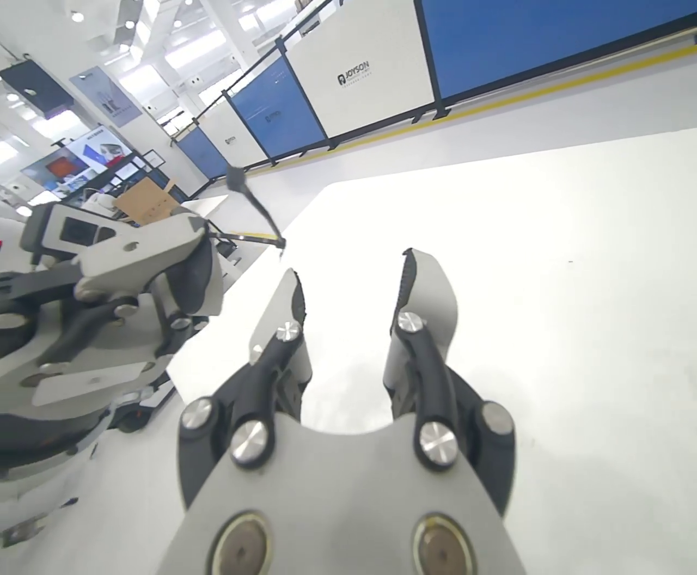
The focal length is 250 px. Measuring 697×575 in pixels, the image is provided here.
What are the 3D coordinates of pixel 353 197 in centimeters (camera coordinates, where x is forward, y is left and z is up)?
(57.8, 3.0, 17.1)

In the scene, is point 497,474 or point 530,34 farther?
point 530,34

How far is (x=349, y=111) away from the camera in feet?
9.679

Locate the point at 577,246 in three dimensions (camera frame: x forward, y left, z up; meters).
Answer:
(0.262, -0.230, 0.025)

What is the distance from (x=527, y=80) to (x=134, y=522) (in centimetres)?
382.2

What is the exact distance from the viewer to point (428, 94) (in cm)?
247.8

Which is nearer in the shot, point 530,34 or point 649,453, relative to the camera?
point 649,453

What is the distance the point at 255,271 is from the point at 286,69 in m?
3.438

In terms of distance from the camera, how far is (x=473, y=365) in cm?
23.6

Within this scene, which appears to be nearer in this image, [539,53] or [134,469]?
[134,469]

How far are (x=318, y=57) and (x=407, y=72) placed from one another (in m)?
0.998

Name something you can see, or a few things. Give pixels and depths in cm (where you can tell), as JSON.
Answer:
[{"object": "white table", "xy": [544, 245], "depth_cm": 28.0}, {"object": "black zip tie", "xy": [256, 203]}]

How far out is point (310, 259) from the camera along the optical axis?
480mm

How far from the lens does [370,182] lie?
1.950 ft

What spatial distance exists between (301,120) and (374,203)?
353.5 cm

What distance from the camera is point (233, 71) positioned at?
4.386 meters

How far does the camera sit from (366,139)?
9.606 feet

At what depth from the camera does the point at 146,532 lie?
1.034 m
